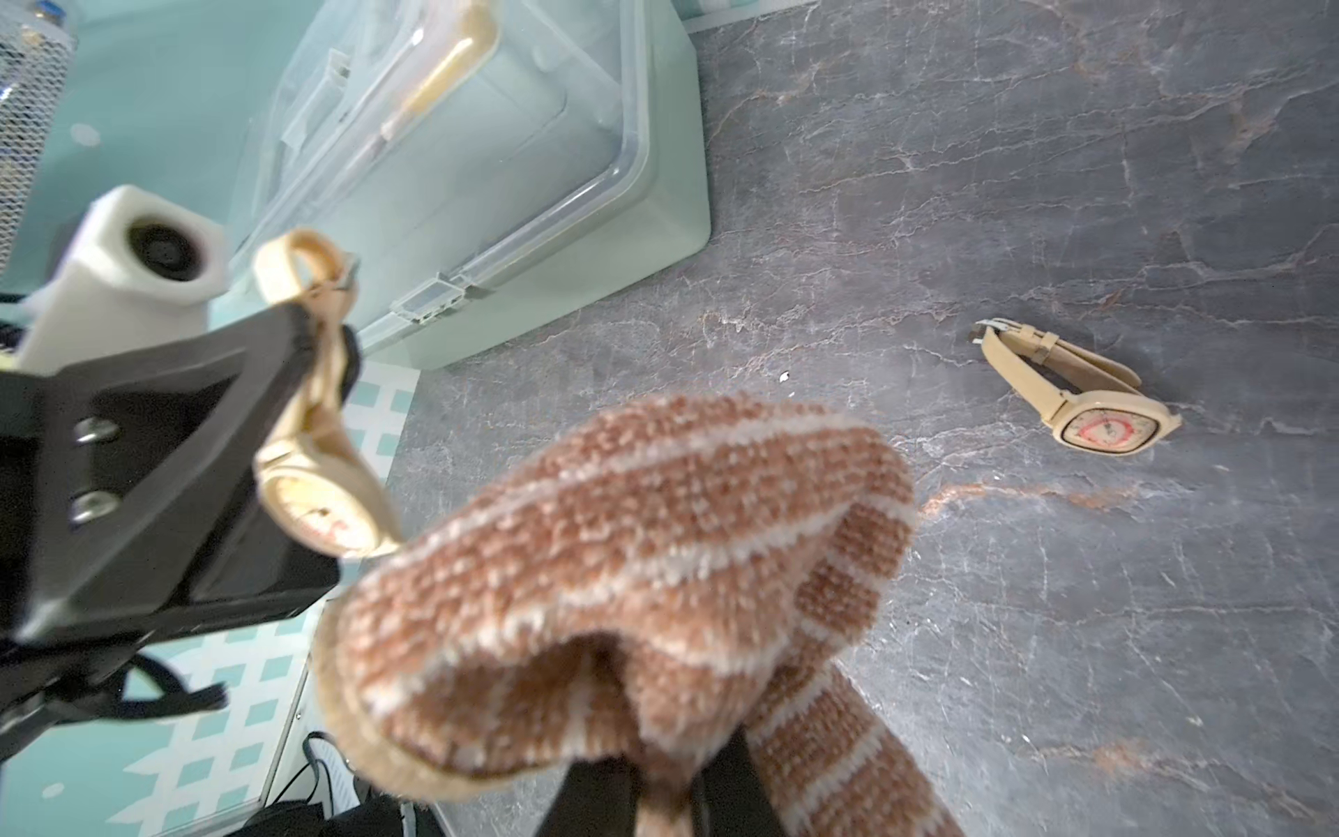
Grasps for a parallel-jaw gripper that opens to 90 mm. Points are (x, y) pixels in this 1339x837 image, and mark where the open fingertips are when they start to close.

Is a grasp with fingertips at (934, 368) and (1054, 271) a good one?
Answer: No

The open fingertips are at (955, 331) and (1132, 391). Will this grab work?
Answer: No

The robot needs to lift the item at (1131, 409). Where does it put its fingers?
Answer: [[998, 411], [1124, 333]]

